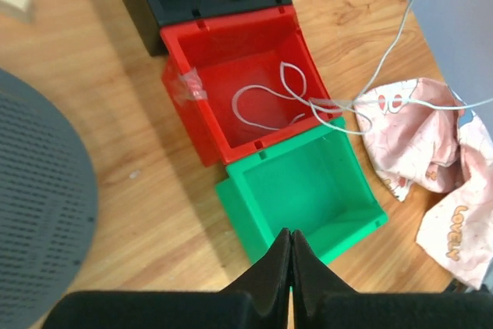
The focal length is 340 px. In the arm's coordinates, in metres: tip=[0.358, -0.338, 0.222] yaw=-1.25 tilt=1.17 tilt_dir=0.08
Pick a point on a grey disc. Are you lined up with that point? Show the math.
Grey disc: pixel (25, 176)
Spot straight below the gripper: (186, 252)
Offset right in the picture ~ -0.124 m
Offset up in the picture ~ 0.040 m
Picture right, in the arm's axes = (cos(yaw), sin(yaw)) = (cos(-1.25), sin(-1.25)) = (0.315, -0.949)
Picture up, in the arm's axes = (-sin(yaw), cos(yaw)) = (0.949, 0.315)
Move = offset right * picture right + offset up * picture up = -0.124 * (0.315, -0.949) + 0.040 * (0.949, 0.315) = (-0.001, 0.130) m
New position = tip + move = (0.358, -0.338) + (-0.001, 0.130) = (0.357, -0.208) m
Distance to move = sqrt((-0.001)**2 + 0.130**2) = 0.130 m
Lined up (within 0.02 m)? 0.130 >= 0.02, so no
